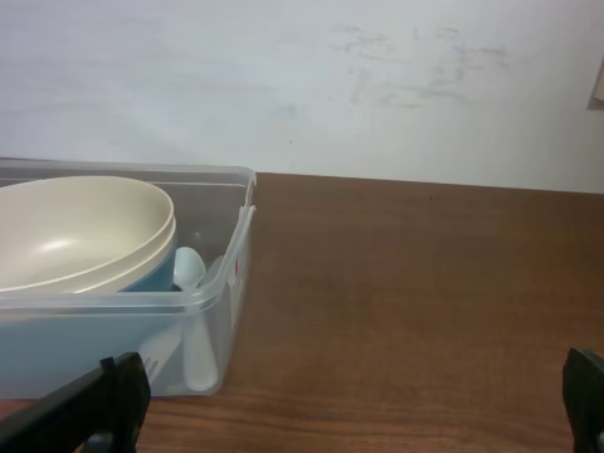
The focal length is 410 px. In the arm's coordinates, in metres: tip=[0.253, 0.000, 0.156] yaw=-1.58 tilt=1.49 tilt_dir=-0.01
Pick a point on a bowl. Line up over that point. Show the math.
Bowl: pixel (48, 234)
Going straight down, the gripper lands: below the picture
Error right in the picture ≈ -0.262 m
Error up in the picture ≈ 0.243 m
Picture right, in the arm's axes = (cos(yaw), sin(yaw)) = (cos(-1.58), sin(-1.58)) = (-0.009, -1.000)
Picture up, in the arm's axes = (-sin(yaw), cos(yaw)) = (1.000, -0.009)
Move = error right × picture right + error up × picture up = -0.262 × (-0.009, -1.000) + 0.243 × (1.000, -0.009) = (0.245, 0.260) m
Target = tip + move = (0.253, 0.000) + (0.245, 0.260) = (0.498, 0.260) m
Distance to move = √(0.245² + 0.260²) = 0.357 m
Already lined up (within 0.02 m)? 0.357 ≥ 0.02, so no
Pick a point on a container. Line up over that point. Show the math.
Container: pixel (28, 340)
Going straight down, the gripper lands: below the picture
Error right in the picture ≈ -0.178 m
Error up in the picture ≈ 0.101 m
Picture right, in the arm's axes = (cos(yaw), sin(yaw)) = (cos(-1.58), sin(-1.58)) = (-0.009, -1.000)
Picture up, in the arm's axes = (-sin(yaw), cos(yaw)) = (1.000, -0.009)
Move = error right × picture right + error up × picture up = -0.178 × (-0.009, -1.000) + 0.101 × (1.000, -0.009) = (0.103, 0.177) m
Target = tip + move = (0.253, 0.000) + (0.103, 0.177) = (0.356, 0.177) m
Distance to move = √(0.103² + 0.177²) = 0.205 m
Already lined up (within 0.02 m)? 0.205 ≥ 0.02, so no
